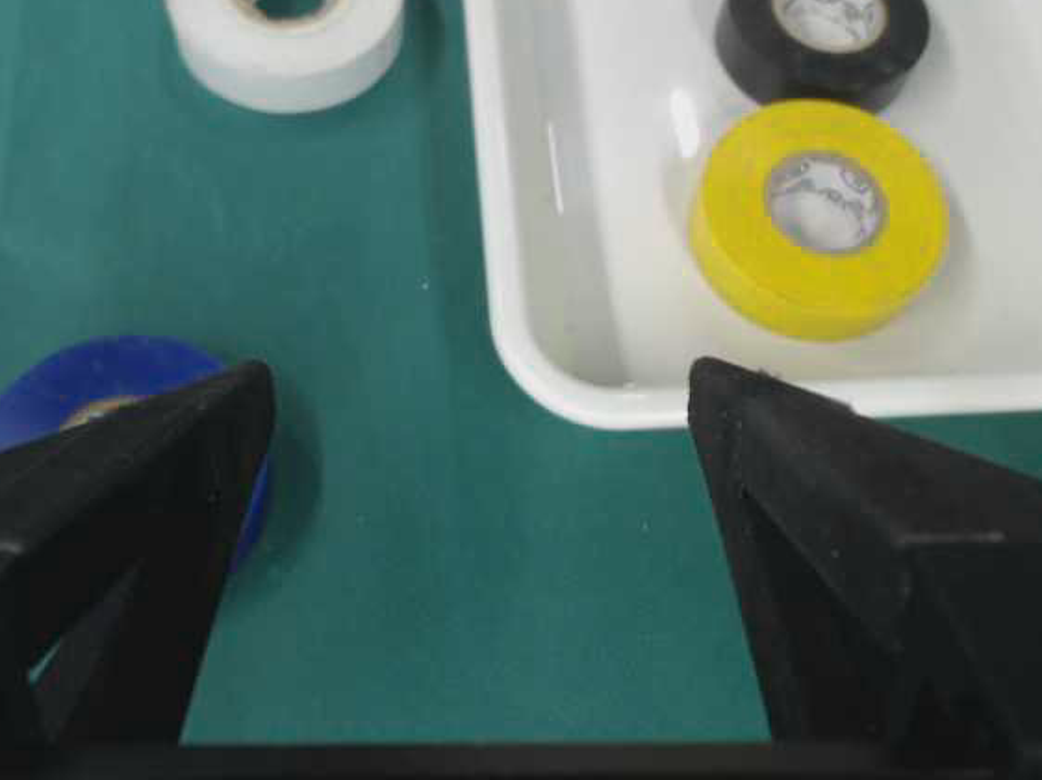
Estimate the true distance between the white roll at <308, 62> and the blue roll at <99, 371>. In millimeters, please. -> 119 millimetres.
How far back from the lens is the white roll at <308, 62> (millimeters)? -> 374 millimetres.
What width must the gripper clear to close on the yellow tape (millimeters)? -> 72 millimetres.
